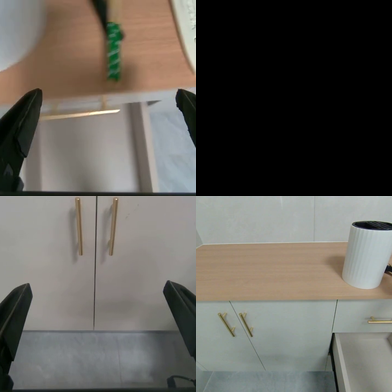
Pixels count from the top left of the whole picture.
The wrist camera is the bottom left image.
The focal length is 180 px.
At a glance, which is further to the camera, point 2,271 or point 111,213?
point 2,271

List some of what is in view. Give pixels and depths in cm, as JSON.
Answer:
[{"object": "cupboard doors", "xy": [47, 277], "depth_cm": 53.9}]

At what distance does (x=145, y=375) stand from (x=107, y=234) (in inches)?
24.68

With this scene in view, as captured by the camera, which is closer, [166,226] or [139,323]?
[166,226]

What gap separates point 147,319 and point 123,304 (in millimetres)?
157

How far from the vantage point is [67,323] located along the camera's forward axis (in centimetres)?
73.9

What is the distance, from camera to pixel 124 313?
2.339ft

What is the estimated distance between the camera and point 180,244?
18.98 inches

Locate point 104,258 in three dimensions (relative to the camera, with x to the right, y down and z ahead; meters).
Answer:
(0.016, -0.097, 0.501)

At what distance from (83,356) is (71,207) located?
63.9 cm

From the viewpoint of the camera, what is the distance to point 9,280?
1.756 ft

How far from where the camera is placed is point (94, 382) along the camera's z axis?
2.455 ft

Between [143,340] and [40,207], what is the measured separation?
744mm

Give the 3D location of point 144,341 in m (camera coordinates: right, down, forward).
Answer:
(0.223, 0.232, 0.888)

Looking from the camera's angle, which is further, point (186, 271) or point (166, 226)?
point (186, 271)

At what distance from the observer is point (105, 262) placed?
510 millimetres

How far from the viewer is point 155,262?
0.524 metres

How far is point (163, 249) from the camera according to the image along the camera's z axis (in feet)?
1.613
